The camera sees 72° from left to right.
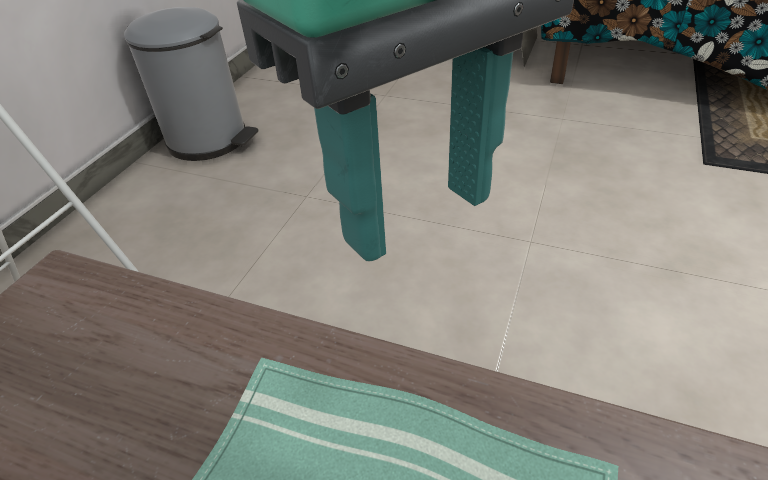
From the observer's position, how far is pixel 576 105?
5.687 ft

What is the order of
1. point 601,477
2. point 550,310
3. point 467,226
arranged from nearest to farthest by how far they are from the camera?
1. point 601,477
2. point 550,310
3. point 467,226

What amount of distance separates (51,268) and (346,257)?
75.7cm

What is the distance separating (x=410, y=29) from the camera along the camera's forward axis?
15.8 cm

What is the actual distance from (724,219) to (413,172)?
0.785m

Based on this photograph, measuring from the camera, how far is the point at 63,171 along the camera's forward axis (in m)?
1.408

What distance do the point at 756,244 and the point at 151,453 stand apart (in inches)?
52.27

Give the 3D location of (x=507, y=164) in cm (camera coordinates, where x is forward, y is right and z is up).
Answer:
(150.6, 35.0, 21.4)

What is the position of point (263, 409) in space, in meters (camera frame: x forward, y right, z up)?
(0.411, -0.093, -0.131)

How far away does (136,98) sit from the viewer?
158.8 cm

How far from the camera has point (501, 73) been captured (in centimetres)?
21.1

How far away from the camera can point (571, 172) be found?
57.59 inches

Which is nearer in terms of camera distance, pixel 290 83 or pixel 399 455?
pixel 399 455

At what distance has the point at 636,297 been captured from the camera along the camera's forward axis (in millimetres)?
1122

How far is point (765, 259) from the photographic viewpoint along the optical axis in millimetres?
1184

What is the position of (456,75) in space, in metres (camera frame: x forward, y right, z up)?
(0.222, 0.030, 0.069)

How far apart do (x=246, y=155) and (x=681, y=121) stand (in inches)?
52.48

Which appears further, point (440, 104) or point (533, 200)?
point (440, 104)

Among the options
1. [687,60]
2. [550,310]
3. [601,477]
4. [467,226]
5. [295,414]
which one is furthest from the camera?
[687,60]

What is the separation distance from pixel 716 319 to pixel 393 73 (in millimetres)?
1144

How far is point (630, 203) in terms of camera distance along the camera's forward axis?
1352mm

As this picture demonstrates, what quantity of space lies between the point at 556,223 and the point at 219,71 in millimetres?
1004

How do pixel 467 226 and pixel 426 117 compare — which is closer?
pixel 467 226
